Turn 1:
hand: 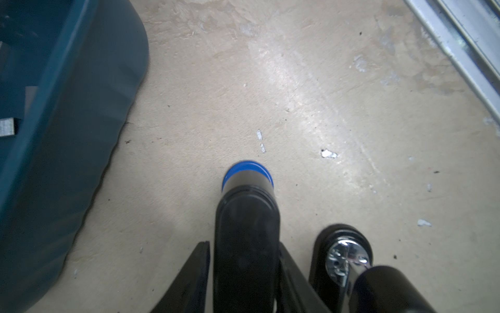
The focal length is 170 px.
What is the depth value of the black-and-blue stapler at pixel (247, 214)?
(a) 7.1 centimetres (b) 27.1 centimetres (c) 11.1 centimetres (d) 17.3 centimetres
a

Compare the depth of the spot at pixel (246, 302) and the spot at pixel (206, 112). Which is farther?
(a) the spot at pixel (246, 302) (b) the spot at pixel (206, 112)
b

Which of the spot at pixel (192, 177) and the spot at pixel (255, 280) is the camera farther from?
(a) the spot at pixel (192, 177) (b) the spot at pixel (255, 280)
a

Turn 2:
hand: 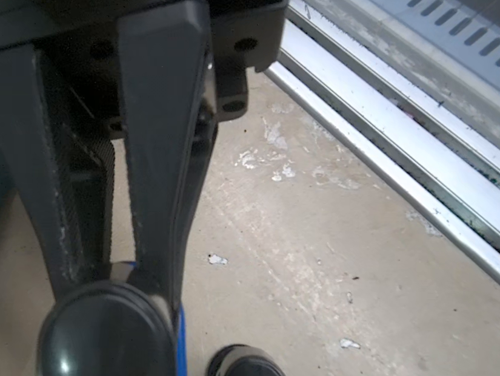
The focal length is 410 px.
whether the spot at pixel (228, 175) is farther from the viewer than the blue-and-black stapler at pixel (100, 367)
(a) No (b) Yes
b

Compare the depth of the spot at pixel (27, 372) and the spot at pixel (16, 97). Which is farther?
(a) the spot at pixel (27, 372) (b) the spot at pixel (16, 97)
a

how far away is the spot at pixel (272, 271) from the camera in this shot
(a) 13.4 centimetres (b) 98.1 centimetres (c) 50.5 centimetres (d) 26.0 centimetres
d

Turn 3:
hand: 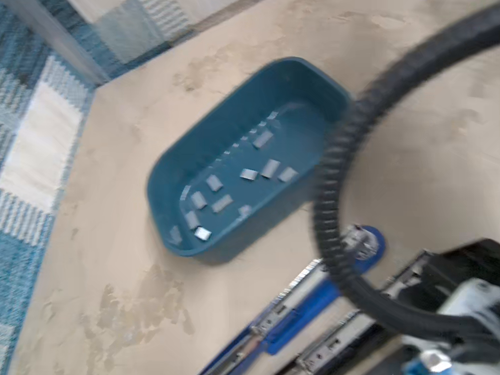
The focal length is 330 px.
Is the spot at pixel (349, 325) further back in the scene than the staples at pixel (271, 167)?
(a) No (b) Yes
a

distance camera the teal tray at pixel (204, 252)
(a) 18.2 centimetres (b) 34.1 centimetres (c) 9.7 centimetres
b

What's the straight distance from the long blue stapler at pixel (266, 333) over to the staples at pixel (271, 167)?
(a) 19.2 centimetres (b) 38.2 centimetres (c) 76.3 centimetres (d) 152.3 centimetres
a

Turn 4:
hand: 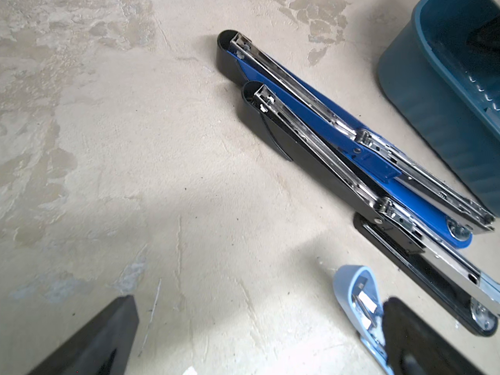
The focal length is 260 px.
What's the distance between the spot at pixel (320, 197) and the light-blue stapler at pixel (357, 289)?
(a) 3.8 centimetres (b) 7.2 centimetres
b

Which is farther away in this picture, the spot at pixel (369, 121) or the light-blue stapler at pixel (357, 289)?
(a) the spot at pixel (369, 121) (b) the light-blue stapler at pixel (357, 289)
a

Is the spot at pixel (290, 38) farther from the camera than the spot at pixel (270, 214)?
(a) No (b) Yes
b

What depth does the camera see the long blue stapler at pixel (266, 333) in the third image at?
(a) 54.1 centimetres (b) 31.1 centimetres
b

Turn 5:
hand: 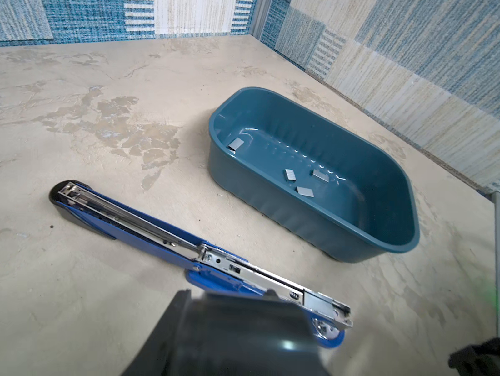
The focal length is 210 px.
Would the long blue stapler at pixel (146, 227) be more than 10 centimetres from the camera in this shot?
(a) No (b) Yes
b

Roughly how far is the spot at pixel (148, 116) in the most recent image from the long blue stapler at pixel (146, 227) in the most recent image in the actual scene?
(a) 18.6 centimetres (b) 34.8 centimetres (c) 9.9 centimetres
a

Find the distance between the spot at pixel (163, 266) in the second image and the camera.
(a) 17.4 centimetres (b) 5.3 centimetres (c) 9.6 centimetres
c

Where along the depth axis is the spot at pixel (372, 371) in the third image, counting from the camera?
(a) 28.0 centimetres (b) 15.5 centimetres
b

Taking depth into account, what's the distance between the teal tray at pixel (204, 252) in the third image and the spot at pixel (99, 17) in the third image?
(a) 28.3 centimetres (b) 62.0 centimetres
b

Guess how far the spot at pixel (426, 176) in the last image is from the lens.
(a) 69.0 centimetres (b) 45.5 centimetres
b

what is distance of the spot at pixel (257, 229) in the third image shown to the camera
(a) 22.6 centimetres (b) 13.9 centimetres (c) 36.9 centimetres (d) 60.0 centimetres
c

